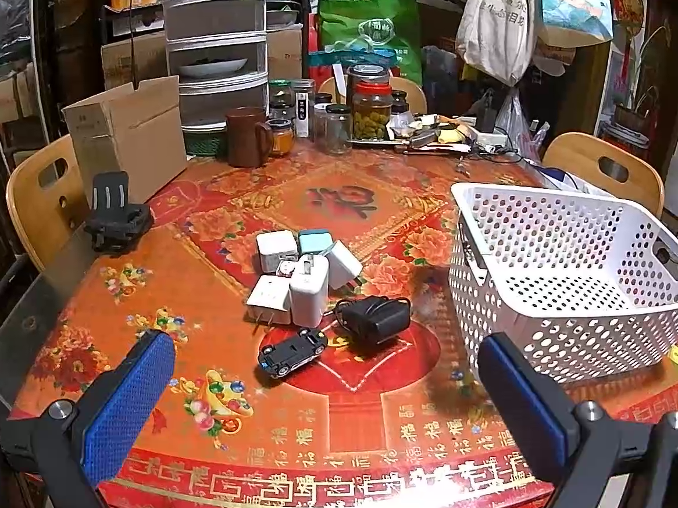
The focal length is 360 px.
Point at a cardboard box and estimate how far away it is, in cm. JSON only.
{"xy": [126, 135], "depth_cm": 57.8}
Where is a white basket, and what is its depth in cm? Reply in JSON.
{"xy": [568, 282], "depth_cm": 45.7}
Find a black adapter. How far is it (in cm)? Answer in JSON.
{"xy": [373, 319], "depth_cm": 37.2}
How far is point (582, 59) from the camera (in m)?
1.129
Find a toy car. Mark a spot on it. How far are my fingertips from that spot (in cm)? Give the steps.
Where the fingertips would meet: at (327, 325), depth ≈ 13.1 cm
Toy car: at (290, 351), depth ≈ 35.3 cm
Ahead = object depth - fingertip depth = 35.3 - 13.1 = 22.2 cm
Right of the fingertips ≈ -3.9 cm
Down from the fingertips ≈ 8.8 cm
Total distance = sqrt(ahead^2 + right^2 + down^2) = sqrt(22.2^2 + (-3.9)^2 + 8.8^2) = 24.2 cm
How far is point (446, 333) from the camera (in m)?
0.414
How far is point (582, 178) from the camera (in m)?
0.879
